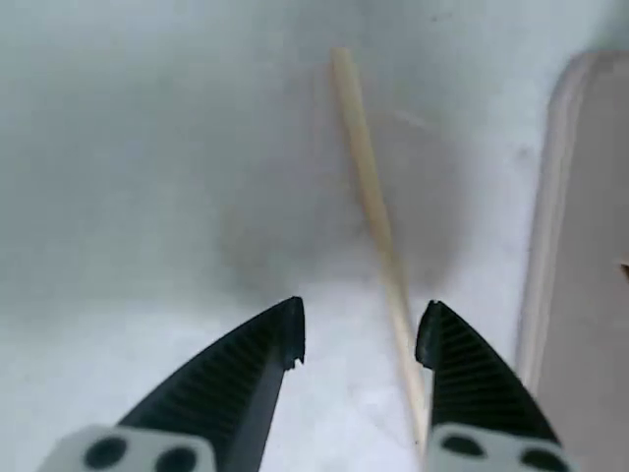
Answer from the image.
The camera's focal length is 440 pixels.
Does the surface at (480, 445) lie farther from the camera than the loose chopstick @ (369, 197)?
No.
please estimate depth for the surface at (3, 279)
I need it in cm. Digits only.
12.7
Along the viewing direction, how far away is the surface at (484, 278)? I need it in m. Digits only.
0.160
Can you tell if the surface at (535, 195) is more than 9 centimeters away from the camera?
Yes.
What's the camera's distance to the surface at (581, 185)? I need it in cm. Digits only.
15.5
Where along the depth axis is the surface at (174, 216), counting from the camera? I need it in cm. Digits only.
13.4
